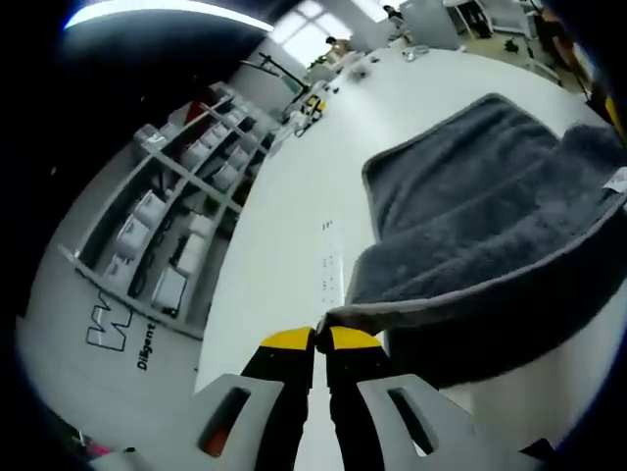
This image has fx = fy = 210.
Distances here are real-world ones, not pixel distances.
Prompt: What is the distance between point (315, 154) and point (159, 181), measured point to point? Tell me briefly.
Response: Straight-line distance, point (315, 154) to point (159, 181): 9 feet.

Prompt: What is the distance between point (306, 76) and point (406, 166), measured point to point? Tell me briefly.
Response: Straight-line distance, point (306, 76) to point (406, 166): 10 feet.

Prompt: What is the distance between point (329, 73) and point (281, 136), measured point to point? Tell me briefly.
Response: Straight-line distance, point (329, 73) to point (281, 136): 6 feet.

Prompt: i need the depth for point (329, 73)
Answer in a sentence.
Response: Seen from the camera, point (329, 73) lies at a depth of 7 feet.

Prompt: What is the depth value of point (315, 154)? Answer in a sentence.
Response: Seen from the camera, point (315, 154) lies at a depth of 2 feet.

